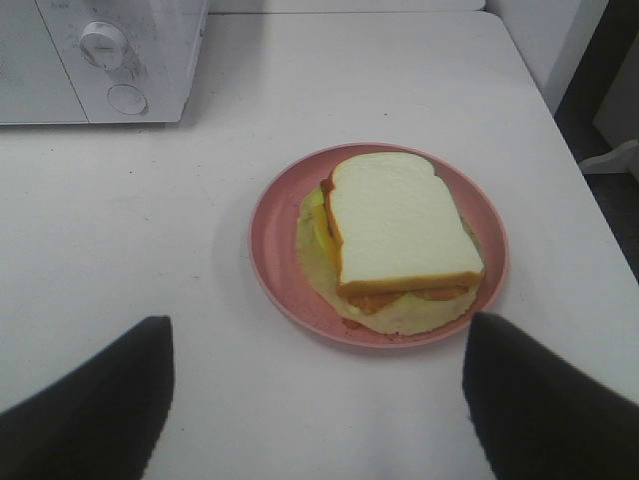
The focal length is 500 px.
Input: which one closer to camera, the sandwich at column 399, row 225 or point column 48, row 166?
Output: sandwich at column 399, row 225
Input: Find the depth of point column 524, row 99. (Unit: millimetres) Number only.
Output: 568
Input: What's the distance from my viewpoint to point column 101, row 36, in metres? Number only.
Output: 0.420
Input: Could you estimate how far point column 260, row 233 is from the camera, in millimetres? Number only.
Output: 422
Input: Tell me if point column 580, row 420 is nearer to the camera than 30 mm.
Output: No
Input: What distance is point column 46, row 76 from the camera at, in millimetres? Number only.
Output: 466
